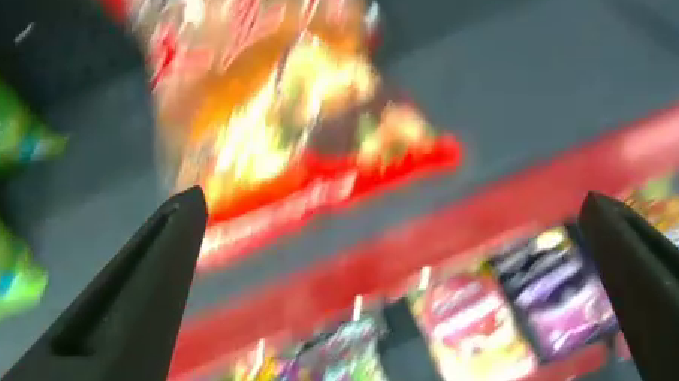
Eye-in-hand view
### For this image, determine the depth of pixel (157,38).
Maybe 12.2 inches.

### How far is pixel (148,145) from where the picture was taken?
The depth is 15.0 inches.

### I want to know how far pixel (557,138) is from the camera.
Close to 11.1 inches.

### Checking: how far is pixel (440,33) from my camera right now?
Looks like 14.8 inches.

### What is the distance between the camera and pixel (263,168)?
Its depth is about 11.0 inches.

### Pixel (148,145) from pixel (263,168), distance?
Estimated: 5.8 inches.

